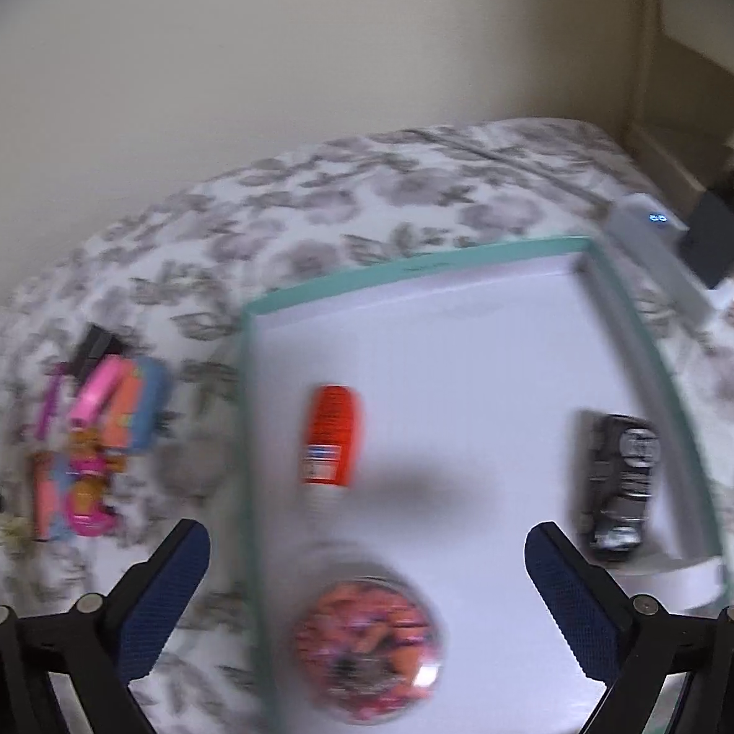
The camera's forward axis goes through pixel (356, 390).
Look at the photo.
Prompt: Estimate the camera-relative 3D coordinates of the black packet. Units: centimetres. Axes: x right, y down, z forward.
Response: [11.8, 3.0, 14.2]

Prompt: The camera defines the axes x right, y down, z forward. What's the position of the orange bottle relative to it in centimetres?
Response: [-1.5, 1.3, 18.7]

